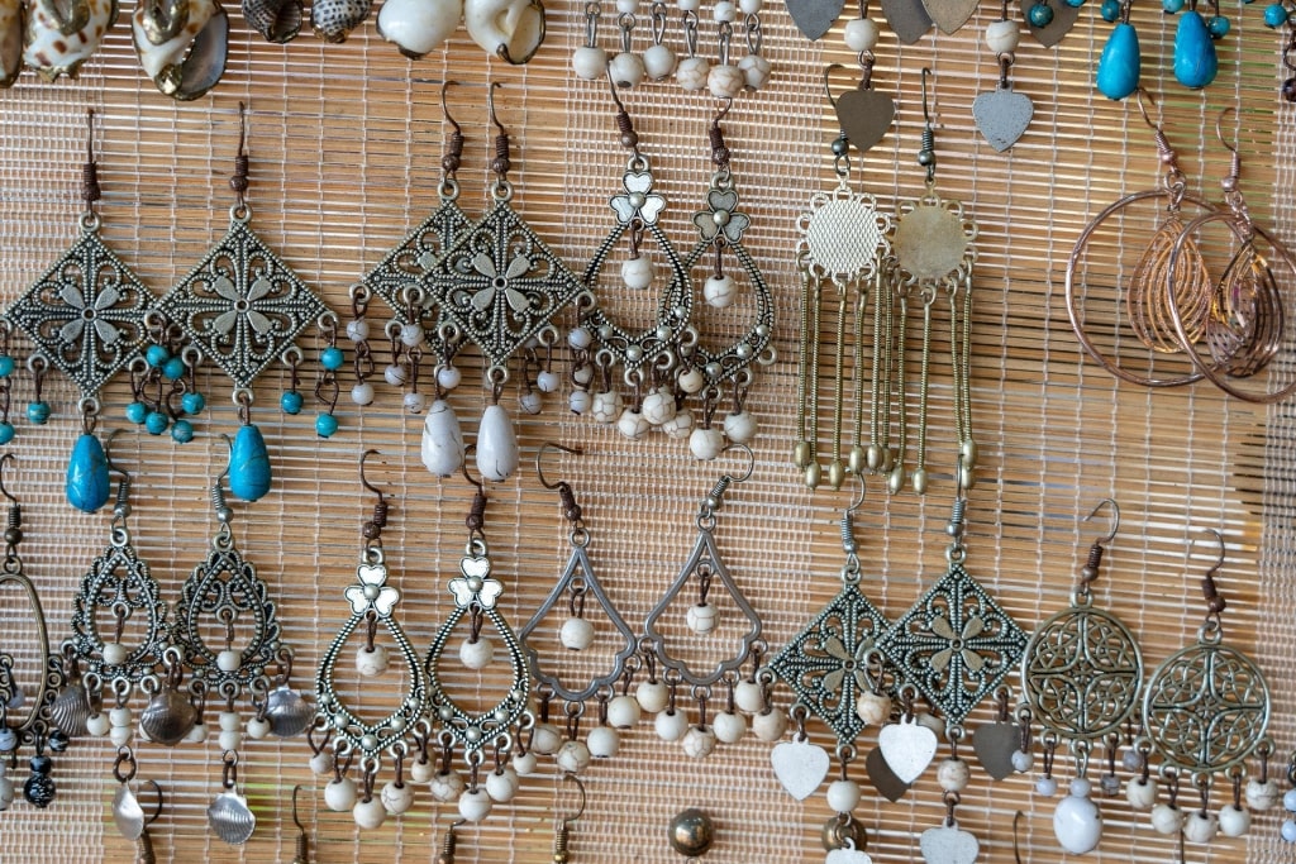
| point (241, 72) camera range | 12in. |
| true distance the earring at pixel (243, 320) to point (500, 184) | 2in. |
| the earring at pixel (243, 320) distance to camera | 12in. |
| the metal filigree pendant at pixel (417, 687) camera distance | 12in. |
